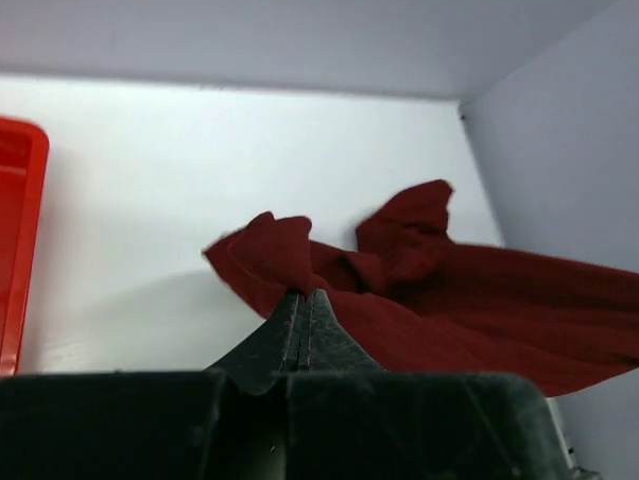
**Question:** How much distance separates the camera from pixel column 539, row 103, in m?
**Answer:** 0.743 metres.

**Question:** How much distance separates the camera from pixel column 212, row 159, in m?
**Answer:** 0.552 metres.

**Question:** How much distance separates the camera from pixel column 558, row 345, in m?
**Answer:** 0.409 metres.

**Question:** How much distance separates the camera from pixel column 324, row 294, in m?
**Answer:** 0.131 metres.

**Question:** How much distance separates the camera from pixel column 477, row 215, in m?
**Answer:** 0.773 metres.

